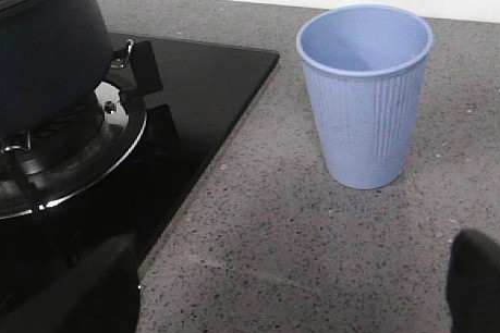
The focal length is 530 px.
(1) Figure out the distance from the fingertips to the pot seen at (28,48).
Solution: Distance is 0.272 m.
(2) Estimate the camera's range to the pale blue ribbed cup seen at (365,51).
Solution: 0.365 m from the camera.
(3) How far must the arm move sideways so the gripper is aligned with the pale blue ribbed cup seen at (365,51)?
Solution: From here, 0.049 m to the right.
